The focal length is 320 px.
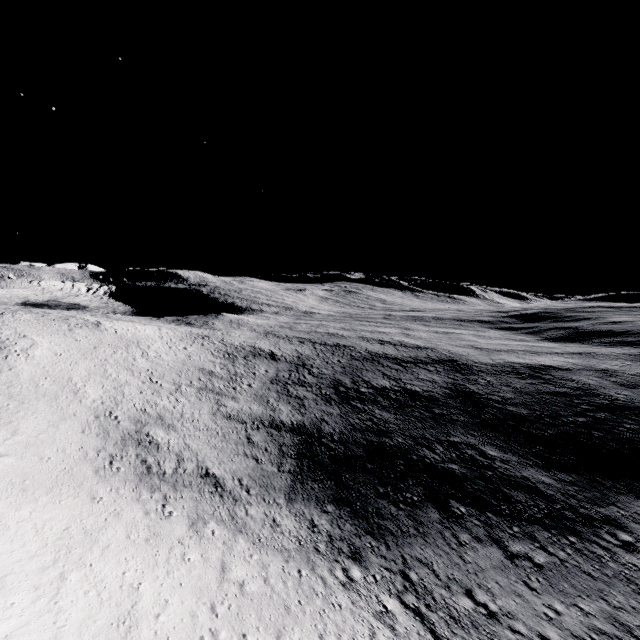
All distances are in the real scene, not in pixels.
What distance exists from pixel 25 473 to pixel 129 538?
37.5ft

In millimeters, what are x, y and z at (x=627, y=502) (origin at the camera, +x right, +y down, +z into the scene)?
(29759, 17662, 30969)

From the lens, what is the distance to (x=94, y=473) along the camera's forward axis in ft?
101

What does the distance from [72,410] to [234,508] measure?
23.0m

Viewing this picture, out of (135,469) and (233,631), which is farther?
(135,469)

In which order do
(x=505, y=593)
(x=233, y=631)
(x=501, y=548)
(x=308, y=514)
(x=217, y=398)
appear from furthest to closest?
(x=217, y=398) > (x=308, y=514) > (x=501, y=548) > (x=505, y=593) > (x=233, y=631)

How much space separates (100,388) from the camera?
143 feet

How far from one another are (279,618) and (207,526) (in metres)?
11.0

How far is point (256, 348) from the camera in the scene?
258 feet

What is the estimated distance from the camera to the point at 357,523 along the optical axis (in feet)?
102

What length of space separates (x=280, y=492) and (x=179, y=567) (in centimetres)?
1327

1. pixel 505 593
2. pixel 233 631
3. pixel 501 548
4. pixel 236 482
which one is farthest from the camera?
pixel 236 482

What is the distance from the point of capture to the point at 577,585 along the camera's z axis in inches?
908

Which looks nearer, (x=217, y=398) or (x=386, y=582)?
(x=386, y=582)

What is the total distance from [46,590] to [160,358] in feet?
144

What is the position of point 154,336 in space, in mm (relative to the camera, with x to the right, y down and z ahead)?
(-35492, 3538, 68625)

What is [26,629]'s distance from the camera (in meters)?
15.6

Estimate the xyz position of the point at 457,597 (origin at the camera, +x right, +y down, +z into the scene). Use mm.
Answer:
(9869, 19918, 22969)

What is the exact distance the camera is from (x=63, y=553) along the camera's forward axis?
21.5 metres

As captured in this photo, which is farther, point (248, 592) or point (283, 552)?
point (283, 552)

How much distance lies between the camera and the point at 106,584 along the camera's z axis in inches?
789

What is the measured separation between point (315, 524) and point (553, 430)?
35114 mm

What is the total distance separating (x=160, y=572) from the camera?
2223 cm
